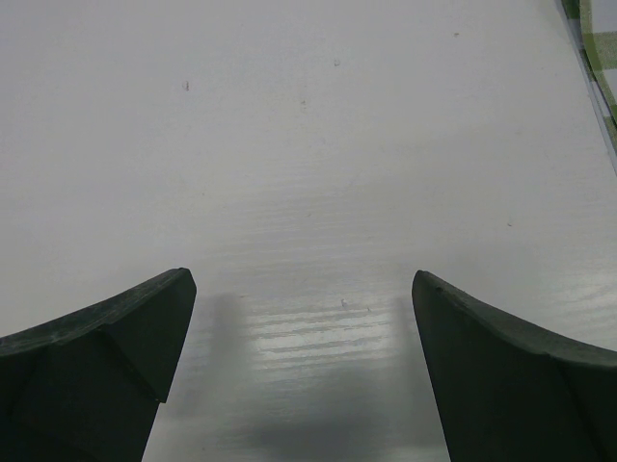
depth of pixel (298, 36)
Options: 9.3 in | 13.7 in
9.3 in
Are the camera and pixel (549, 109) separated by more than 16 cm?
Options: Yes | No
Yes
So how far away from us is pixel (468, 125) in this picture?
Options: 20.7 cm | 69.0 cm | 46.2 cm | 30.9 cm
20.7 cm
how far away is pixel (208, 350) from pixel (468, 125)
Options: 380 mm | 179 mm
179 mm
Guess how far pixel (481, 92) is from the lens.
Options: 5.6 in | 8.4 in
8.4 in
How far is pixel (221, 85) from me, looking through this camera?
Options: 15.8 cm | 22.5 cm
22.5 cm
